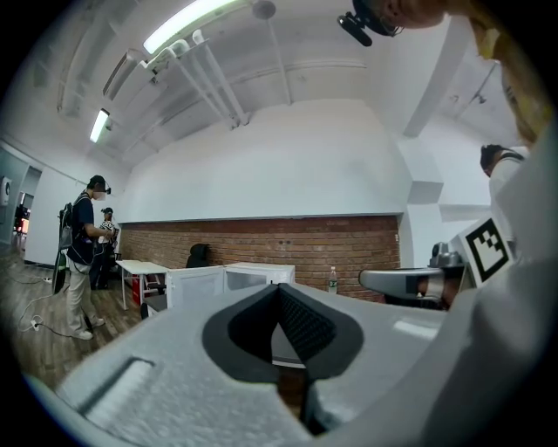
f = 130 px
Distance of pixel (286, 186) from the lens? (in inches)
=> 47.6
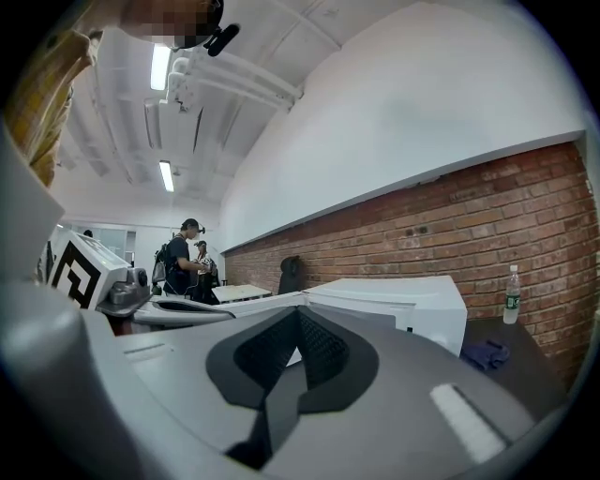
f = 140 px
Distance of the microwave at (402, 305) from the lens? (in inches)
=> 9.5
